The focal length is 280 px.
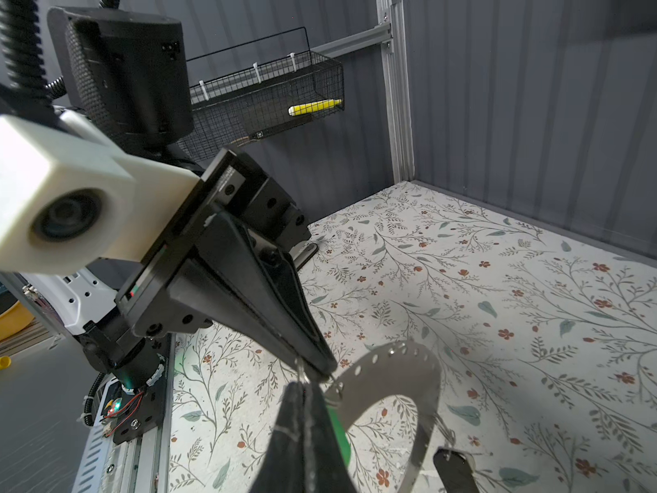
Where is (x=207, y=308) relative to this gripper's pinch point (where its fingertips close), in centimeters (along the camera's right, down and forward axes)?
(-4.5, -2.2, 2.6)

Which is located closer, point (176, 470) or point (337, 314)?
point (176, 470)

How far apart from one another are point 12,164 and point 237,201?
96 millimetres

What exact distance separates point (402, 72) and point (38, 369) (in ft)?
3.563

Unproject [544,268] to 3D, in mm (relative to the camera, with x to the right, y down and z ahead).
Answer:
(341, 31, 476)

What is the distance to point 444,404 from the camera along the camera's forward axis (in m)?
0.342

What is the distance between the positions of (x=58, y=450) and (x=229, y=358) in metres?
0.272

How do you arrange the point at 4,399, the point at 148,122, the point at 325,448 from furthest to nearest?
the point at 4,399
the point at 148,122
the point at 325,448

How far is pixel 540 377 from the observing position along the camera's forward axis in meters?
0.347

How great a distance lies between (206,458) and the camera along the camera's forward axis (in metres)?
0.343

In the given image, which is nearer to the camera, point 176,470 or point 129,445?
point 176,470

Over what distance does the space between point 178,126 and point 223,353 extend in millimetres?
406

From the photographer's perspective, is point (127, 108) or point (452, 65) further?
point (452, 65)

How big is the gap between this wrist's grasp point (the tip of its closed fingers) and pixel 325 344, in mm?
34

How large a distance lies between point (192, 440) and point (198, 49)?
0.678 meters

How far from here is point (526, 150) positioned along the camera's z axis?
0.570 metres

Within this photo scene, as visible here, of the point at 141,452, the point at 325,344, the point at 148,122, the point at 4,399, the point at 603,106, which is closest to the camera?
the point at 325,344

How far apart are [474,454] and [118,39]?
424 mm

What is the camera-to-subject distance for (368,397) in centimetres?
13.4

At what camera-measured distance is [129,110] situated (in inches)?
5.69

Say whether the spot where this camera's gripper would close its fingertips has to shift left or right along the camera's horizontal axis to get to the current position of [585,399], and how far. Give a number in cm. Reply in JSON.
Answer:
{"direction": "right", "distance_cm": 27.8}

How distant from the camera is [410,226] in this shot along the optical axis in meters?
0.658

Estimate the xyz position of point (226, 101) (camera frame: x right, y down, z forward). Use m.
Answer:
(-0.236, -0.309, 0.605)

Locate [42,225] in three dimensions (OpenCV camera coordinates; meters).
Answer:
(-0.078, -0.005, 0.068)

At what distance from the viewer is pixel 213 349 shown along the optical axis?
487 mm

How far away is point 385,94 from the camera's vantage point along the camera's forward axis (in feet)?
2.610

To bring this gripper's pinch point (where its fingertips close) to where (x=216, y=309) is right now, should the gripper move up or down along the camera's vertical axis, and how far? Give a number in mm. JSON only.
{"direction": "up", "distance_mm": 22}
